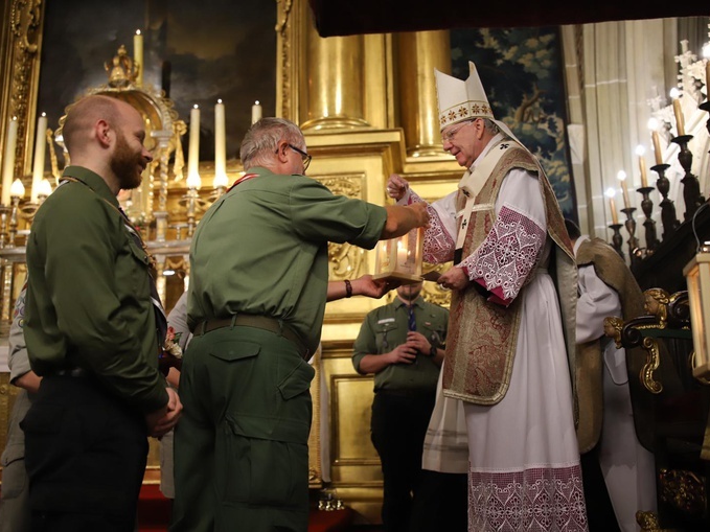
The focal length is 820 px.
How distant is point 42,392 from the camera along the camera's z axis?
6.62ft

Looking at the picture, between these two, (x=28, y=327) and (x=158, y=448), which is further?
(x=158, y=448)

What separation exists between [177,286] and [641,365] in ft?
12.9

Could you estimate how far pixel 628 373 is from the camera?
386 cm

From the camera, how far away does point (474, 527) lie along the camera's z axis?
109 inches

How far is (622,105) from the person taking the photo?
871cm

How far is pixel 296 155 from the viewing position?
286 cm

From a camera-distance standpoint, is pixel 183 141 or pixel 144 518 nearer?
pixel 144 518

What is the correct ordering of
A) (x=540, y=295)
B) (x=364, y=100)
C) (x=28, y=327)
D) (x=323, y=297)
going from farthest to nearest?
1. (x=364, y=100)
2. (x=540, y=295)
3. (x=323, y=297)
4. (x=28, y=327)

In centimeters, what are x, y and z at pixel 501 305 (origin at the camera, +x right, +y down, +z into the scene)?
(53, 14, 295)

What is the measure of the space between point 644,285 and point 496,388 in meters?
3.27

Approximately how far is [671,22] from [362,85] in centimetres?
359

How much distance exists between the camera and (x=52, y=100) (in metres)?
7.52

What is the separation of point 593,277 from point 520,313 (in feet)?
3.83

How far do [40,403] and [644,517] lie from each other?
238cm

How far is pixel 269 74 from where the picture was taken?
24.5 ft

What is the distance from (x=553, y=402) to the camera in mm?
2827

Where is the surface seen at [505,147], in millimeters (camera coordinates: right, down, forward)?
(592, -464, 3220)

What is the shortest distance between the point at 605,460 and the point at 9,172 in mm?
4765

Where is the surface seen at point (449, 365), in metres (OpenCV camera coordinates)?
(0.35, 0.36, 3.01)

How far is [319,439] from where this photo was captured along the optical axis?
15.7 feet

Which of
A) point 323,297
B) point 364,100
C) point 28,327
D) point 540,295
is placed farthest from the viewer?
point 364,100

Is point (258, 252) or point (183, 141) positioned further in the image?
point (183, 141)
